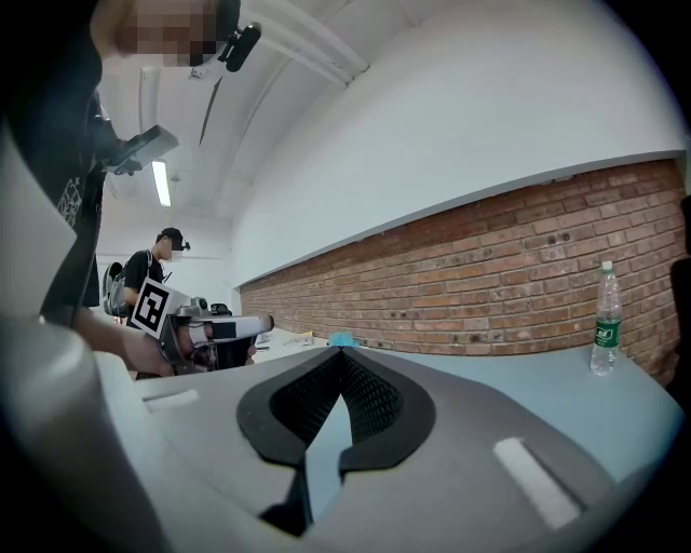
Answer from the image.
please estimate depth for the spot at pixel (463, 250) The spot at pixel (463, 250) is at a depth of 0.59 meters.
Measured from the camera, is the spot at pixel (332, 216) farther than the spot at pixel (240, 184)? Nope
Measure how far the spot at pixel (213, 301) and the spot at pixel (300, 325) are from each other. The Euclidean distance from the spot at pixel (213, 301) to the spot at pixel (300, 325) measures 2.86 meters.
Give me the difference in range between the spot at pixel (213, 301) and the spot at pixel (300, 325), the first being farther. In this image, the spot at pixel (213, 301) is behind the spot at pixel (300, 325) by roughly 1.52 meters.
